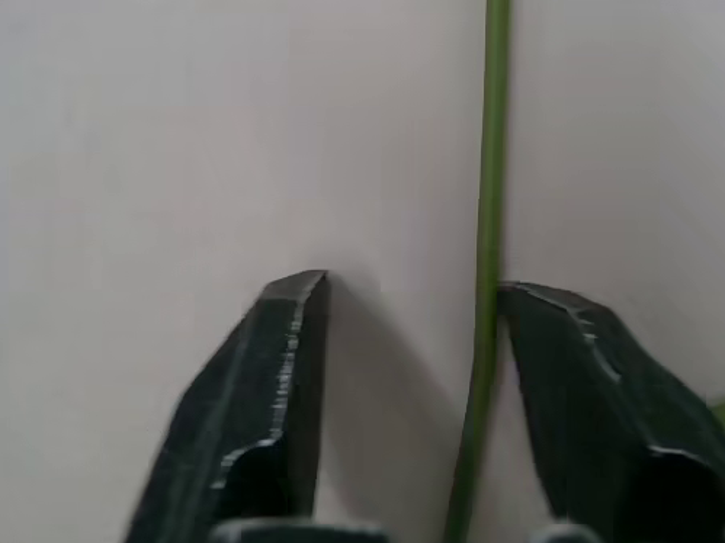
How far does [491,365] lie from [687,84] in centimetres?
6.3

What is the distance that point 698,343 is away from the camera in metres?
0.10

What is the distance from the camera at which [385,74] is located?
0.10m

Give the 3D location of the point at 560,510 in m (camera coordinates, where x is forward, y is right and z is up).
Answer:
(0.077, 0.027, -0.032)

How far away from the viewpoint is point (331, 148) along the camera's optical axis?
0.10 m

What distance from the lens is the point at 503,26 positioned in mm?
101

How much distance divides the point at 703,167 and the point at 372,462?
0.08 metres

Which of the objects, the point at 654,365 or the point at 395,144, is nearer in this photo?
the point at 654,365

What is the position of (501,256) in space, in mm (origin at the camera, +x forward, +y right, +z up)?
(102, 25, 3)

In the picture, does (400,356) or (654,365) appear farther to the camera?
(400,356)

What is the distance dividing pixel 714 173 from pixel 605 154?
0.02m

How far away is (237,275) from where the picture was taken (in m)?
0.11

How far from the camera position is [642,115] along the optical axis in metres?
0.10

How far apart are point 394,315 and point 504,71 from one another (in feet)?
0.16

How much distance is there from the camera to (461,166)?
102 mm

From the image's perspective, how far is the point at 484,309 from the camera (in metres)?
0.10

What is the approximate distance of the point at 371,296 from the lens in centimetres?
10.4

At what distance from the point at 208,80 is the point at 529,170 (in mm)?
61

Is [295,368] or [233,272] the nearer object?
[295,368]

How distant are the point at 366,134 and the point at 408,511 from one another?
67 mm

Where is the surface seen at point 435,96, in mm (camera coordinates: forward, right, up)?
(102, 13, 31)
